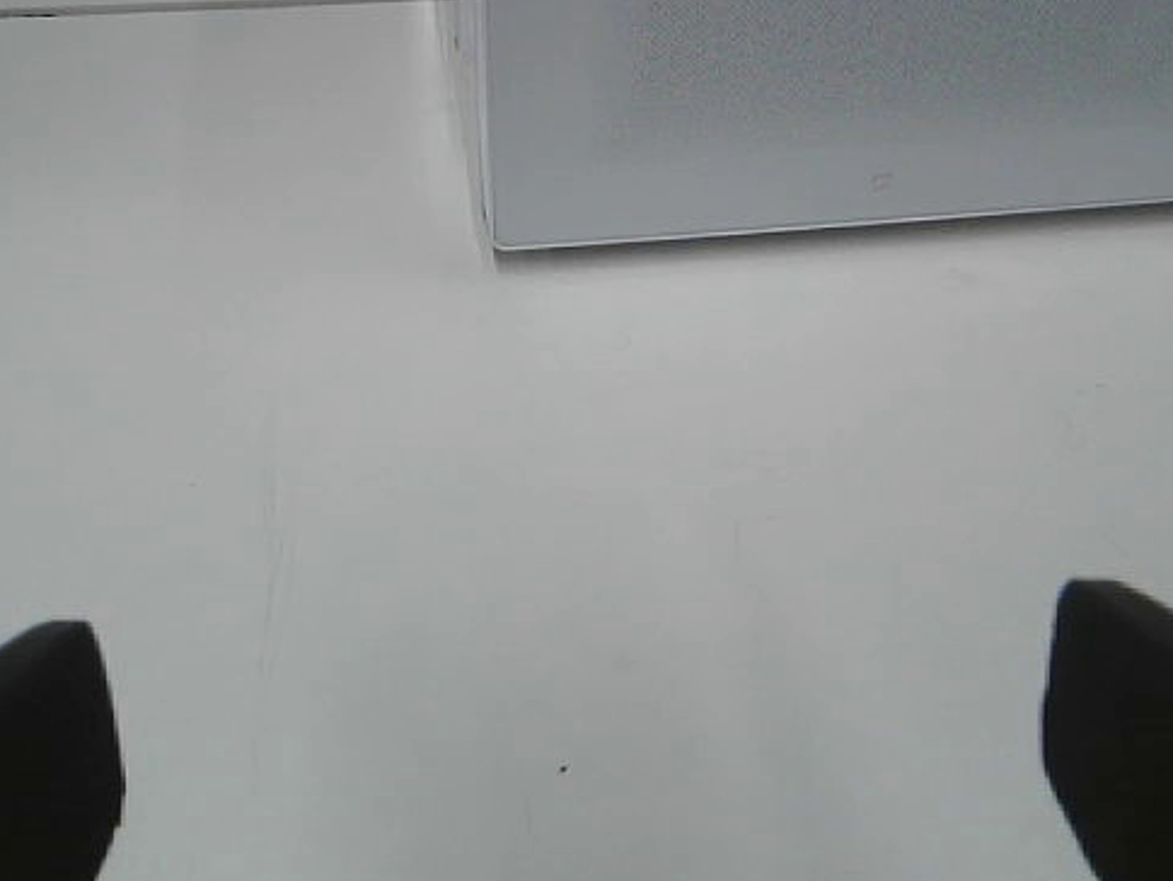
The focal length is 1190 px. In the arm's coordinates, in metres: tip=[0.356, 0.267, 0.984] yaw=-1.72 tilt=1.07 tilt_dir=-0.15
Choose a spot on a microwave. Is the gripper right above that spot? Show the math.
Microwave: pixel (707, 49)
Spot straight below the gripper: below the image
Error right in the image: about 0.052 m
Error up in the image: about 0.356 m
Image right, in the arm's axes = (cos(yaw), sin(yaw)) = (cos(-1.72), sin(-1.72)) = (-0.149, -0.989)
Image up, in the arm's axes = (-sin(yaw), cos(yaw)) = (0.989, -0.149)
Move = error right * image right + error up * image up = 0.052 * (-0.149, -0.989) + 0.356 * (0.989, -0.149) = (0.344, -0.104) m
Target = tip + move = (0.356, 0.267) + (0.344, -0.104) = (0.700, 0.163) m
Length of the move = sqrt(0.344^2 + (-0.104)^2) = 0.359 m
Lined up (within 0.02 m)? 0.359 >= 0.02, so no
